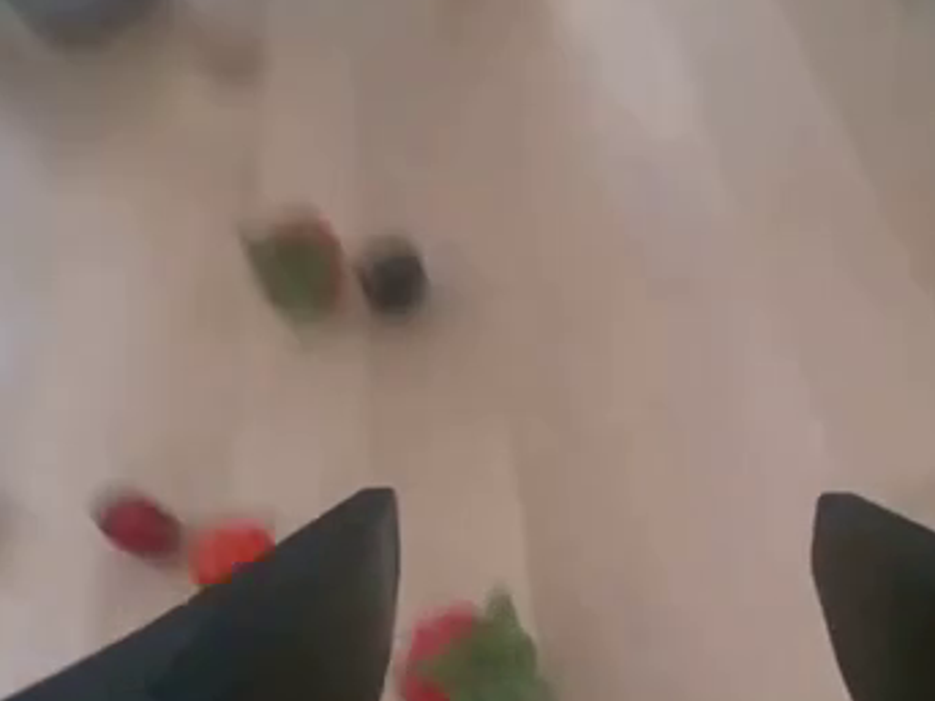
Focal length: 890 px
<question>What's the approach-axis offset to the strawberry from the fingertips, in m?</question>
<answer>0.084 metres.</answer>
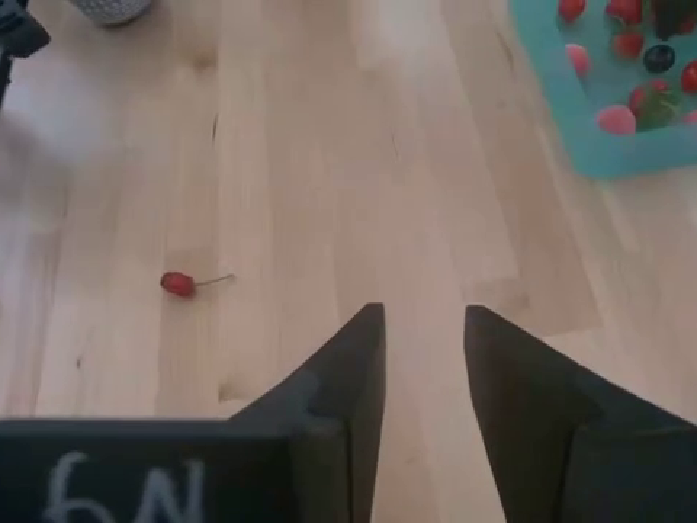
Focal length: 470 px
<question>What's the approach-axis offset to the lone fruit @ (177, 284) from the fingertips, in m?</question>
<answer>0.234 metres.</answer>
